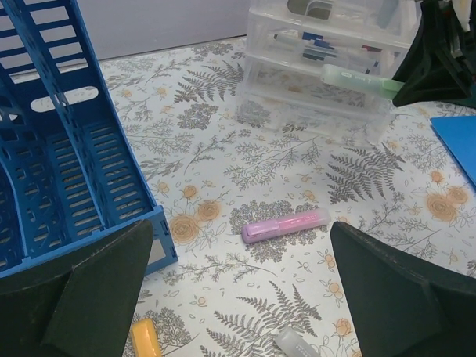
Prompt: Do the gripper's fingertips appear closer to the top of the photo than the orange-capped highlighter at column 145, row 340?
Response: Yes.

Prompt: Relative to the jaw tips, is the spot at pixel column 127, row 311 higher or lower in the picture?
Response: The spot at pixel column 127, row 311 is lower in the picture.

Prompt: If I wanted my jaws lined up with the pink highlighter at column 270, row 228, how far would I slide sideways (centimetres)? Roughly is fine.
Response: Something like 3 cm to the right.

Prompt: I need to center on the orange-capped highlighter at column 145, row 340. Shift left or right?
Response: It's left for the orange-capped highlighter at column 145, row 340.

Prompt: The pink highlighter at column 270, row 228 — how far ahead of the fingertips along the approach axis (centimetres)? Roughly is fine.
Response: Approx. 13 cm.

